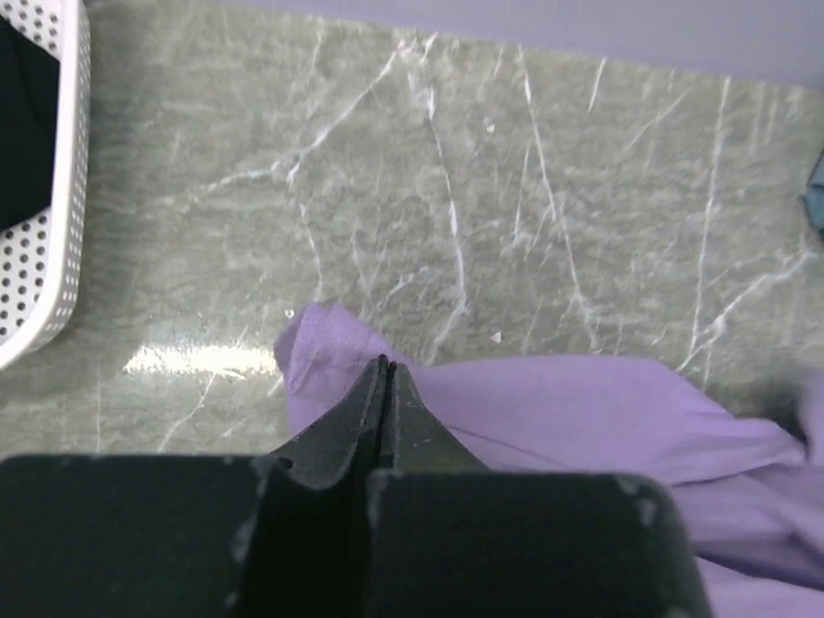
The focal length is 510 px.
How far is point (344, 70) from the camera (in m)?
0.449
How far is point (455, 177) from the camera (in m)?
0.456
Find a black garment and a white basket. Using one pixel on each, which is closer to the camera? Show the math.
Black garment: pixel (30, 71), depth ≈ 37.3 cm
White basket: pixel (46, 286), depth ≈ 29.5 cm
Compare the depths: 29.5 < 37.3
Answer: white basket
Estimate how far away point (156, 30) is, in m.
0.420
